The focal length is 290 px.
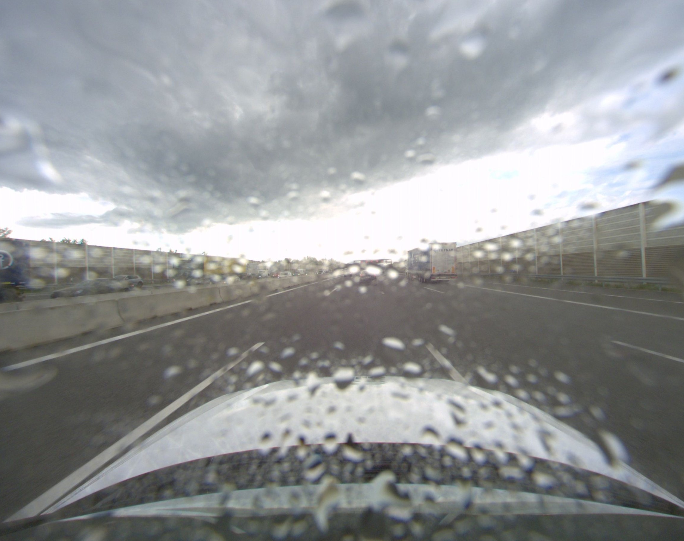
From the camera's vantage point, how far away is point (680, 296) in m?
12.5

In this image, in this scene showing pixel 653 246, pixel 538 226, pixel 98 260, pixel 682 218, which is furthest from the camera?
pixel 98 260

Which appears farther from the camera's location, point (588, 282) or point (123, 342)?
point (588, 282)

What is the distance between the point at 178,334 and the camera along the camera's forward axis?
750 cm

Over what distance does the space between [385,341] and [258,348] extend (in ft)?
8.54

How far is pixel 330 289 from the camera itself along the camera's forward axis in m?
23.6

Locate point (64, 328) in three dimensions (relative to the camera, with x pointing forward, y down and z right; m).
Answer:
(7.29, 1.36, -6.56)

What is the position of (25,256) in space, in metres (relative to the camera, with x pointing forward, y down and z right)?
(19.19, -0.88, -19.62)

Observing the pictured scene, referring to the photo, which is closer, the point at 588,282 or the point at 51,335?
the point at 51,335

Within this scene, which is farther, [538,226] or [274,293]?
[538,226]

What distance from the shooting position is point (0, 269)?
17.8 meters

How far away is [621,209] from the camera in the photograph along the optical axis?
790 inches

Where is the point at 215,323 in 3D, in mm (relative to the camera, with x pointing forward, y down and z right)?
(8847, 1548, -3728)

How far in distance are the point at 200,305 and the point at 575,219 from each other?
98.6 ft

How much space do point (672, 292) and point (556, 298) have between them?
8445 mm

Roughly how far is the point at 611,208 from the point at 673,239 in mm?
4802

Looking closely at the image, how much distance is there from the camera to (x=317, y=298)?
52.2 feet

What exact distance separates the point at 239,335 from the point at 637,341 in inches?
332

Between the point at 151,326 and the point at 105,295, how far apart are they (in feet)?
23.3

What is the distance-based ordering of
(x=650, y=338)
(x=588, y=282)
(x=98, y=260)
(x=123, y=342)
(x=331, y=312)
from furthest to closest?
(x=98, y=260) → (x=588, y=282) → (x=331, y=312) → (x=123, y=342) → (x=650, y=338)

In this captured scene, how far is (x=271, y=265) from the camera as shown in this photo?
263 feet

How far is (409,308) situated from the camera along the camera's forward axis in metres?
10.9

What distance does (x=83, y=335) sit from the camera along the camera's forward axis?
7655 mm
